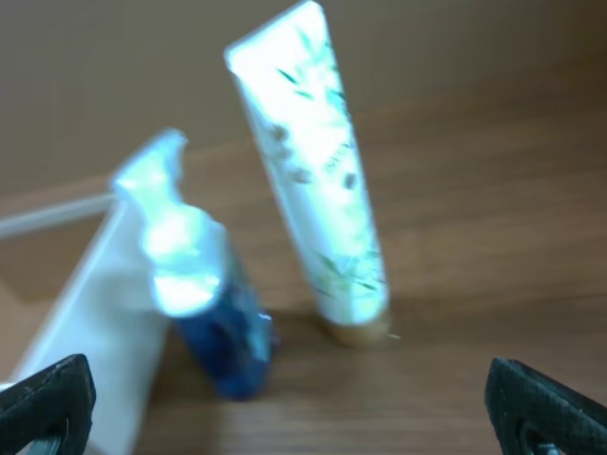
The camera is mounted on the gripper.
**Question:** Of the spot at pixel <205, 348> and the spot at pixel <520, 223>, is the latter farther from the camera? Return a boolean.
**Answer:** True

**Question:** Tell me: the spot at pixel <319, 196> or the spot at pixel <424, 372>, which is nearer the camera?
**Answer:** The spot at pixel <319, 196>

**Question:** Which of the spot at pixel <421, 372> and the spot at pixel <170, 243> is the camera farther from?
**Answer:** The spot at pixel <421, 372>

